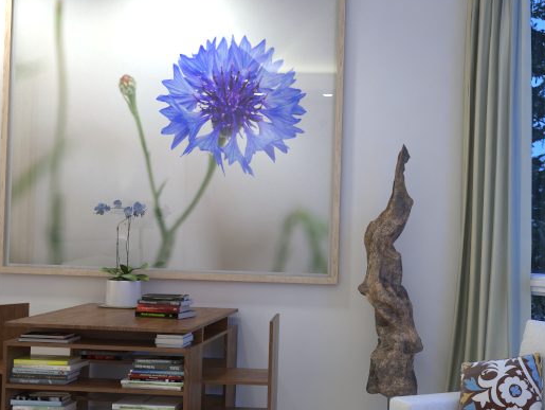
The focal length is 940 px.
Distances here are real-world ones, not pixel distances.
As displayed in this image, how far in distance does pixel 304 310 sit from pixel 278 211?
491mm

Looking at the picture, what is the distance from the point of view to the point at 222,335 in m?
4.55

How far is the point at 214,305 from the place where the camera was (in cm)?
456

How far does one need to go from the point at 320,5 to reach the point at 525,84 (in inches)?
42.3

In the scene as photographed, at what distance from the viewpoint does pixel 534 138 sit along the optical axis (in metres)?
4.13

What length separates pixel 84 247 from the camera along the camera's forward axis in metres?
4.67

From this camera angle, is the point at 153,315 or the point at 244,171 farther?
the point at 244,171

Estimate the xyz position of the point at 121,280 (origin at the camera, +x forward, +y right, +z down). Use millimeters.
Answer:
(4440, -700, 350)

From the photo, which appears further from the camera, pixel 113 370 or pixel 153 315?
pixel 113 370

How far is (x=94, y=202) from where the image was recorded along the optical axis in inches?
184

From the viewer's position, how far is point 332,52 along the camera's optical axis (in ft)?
14.7

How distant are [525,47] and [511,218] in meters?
0.76

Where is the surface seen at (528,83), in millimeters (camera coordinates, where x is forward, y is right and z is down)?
(4050, 1127, -537)

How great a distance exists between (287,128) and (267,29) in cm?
49

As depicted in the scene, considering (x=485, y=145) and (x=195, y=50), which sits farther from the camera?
(x=195, y=50)

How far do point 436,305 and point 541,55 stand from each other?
1.25 metres

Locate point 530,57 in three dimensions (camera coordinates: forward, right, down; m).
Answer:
(4.06, 1.14, -0.65)

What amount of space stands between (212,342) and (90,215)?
860mm

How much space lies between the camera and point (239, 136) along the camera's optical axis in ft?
14.9

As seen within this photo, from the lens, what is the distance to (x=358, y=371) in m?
4.43

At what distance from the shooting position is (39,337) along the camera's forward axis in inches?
149
